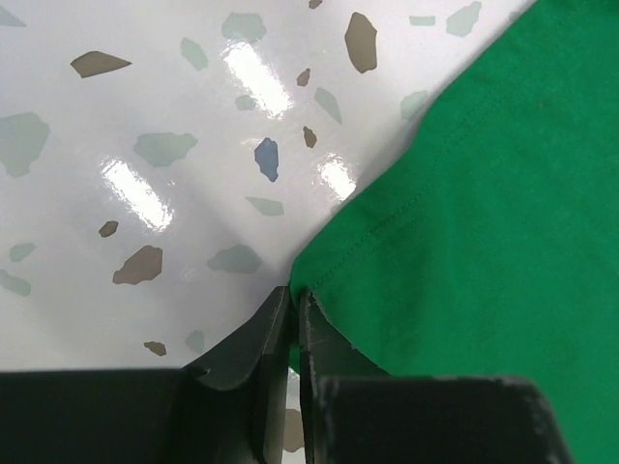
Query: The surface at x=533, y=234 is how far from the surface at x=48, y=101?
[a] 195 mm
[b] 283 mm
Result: a
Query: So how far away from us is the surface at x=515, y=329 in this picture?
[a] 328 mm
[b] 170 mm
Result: b
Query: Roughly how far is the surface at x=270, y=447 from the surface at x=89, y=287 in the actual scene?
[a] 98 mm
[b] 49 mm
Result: a
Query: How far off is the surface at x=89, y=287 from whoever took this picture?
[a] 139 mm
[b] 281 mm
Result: a
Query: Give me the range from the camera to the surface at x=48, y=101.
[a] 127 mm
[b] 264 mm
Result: a
